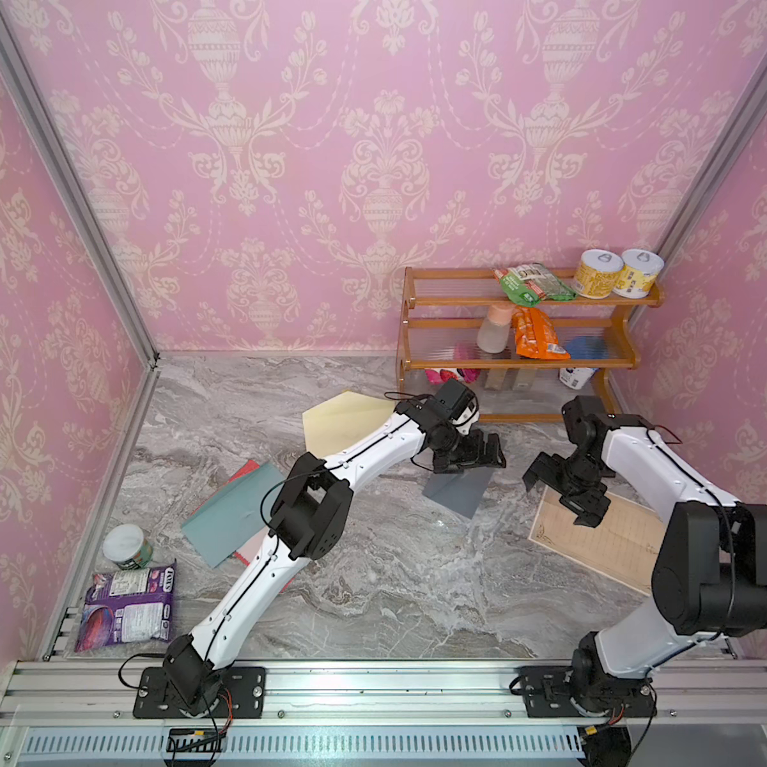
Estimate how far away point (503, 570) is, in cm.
88.0
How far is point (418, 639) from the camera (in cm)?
80.7
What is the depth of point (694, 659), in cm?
78.7
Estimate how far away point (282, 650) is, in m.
0.80
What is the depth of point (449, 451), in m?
0.86
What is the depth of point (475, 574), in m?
0.88
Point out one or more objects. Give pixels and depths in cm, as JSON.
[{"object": "aluminium front rail", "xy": [759, 725], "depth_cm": 72.7}]
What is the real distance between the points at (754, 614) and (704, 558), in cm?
7.2
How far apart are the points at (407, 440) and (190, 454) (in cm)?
54.9
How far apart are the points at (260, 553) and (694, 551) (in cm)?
50.9
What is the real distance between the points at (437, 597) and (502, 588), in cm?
12.1
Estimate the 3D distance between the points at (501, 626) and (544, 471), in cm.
27.8
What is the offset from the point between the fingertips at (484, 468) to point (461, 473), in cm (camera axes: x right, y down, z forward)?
-4.0, 1.4, 2.2
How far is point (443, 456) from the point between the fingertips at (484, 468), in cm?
13.9
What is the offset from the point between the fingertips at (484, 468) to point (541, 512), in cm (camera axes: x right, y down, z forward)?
11.3, 8.9, -0.8
